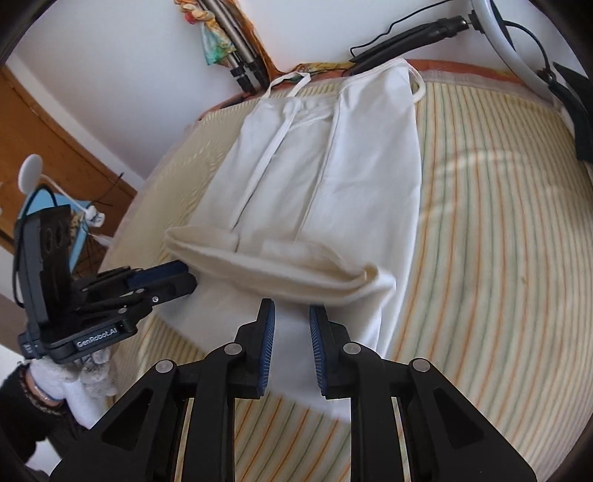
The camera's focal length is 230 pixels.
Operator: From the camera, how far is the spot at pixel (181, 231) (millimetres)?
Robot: 187 mm.
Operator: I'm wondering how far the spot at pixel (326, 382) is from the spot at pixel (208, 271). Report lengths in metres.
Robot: 0.125 m.
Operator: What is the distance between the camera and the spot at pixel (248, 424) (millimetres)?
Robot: 111 mm.
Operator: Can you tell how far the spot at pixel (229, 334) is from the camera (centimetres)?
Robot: 14.2 cm.
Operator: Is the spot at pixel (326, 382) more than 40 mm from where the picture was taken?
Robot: Yes.
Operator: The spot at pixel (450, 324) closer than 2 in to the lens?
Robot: No.
